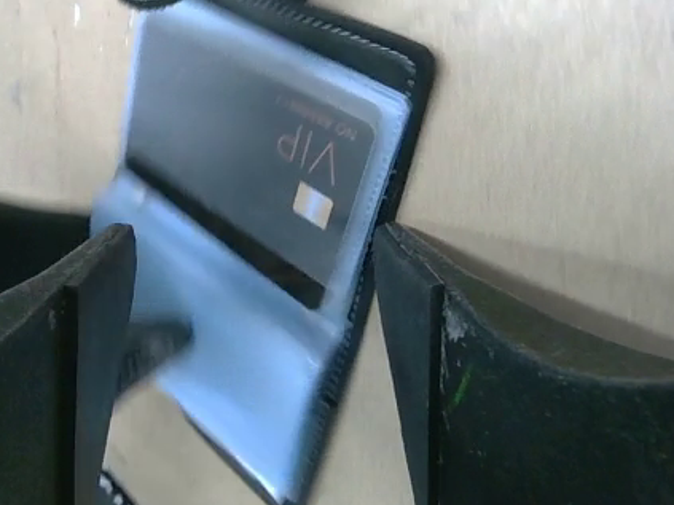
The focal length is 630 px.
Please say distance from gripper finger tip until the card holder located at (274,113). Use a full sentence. The gap between the jaw tips and the card holder located at (274,113) is about 3.4cm.
